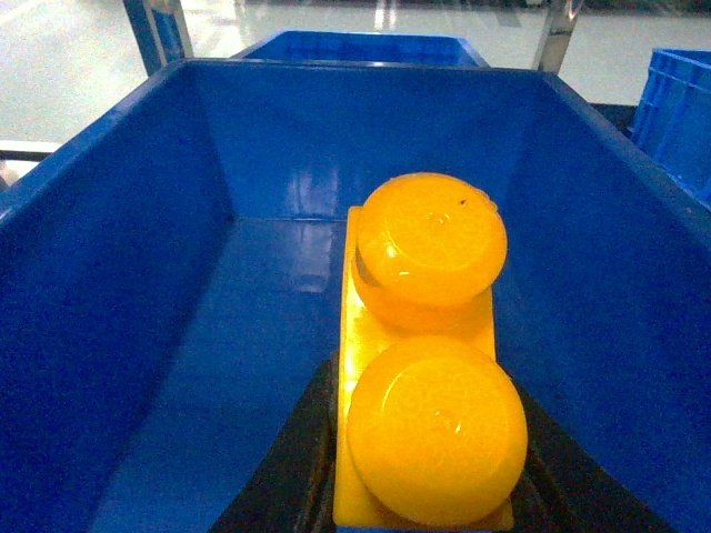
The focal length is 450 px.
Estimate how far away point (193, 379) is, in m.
0.35
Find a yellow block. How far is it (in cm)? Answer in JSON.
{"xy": [430, 452], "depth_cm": 6.2}
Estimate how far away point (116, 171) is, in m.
0.29
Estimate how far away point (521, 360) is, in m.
0.36
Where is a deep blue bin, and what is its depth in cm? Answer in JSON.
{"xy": [294, 44], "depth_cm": 80.7}
